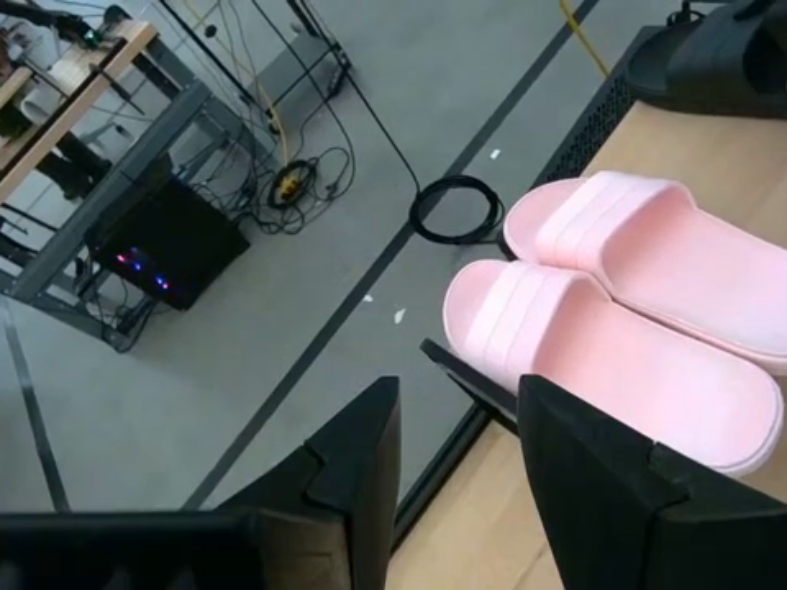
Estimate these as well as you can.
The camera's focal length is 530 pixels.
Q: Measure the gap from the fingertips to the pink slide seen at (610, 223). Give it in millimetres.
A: ~301 millimeters
